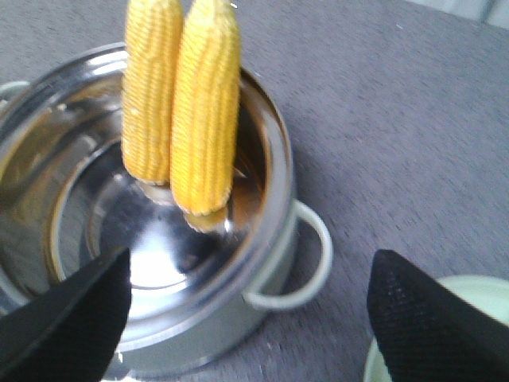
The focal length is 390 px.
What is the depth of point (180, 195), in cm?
31.4
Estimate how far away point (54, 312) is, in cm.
8.0
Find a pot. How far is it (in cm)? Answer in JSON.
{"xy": [48, 161], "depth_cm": 32.3}
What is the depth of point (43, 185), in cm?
32.1
